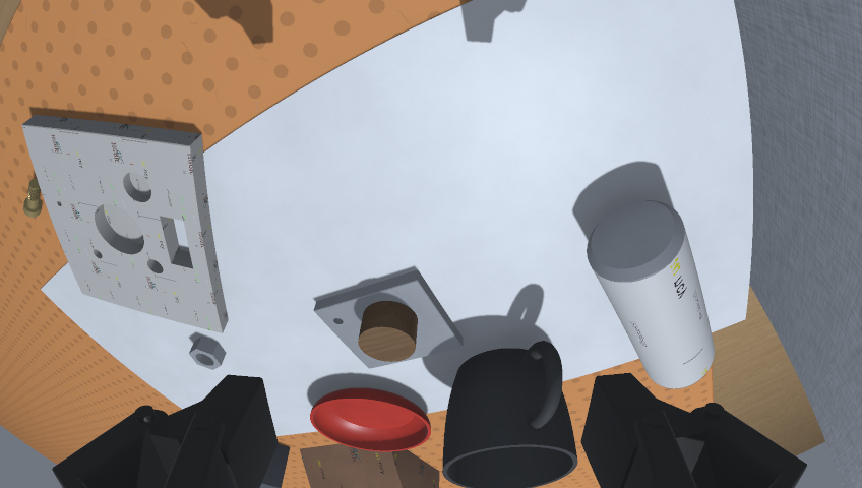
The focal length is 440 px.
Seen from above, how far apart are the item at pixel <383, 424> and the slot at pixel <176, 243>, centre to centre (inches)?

8.9

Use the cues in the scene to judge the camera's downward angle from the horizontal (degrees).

50

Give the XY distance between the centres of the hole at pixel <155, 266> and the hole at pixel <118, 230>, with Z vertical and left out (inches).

1.4

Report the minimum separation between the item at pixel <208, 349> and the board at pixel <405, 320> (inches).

4.4

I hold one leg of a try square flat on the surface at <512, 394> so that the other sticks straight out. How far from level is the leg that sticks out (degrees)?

5

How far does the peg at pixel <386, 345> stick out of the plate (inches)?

0.8

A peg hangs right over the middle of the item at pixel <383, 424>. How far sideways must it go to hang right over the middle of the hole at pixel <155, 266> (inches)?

8.8

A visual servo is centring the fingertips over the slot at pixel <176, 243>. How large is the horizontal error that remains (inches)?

6.6

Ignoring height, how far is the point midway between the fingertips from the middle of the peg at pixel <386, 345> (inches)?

4.8

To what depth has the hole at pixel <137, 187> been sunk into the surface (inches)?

0.3

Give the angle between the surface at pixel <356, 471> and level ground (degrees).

53

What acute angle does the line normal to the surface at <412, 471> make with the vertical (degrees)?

90

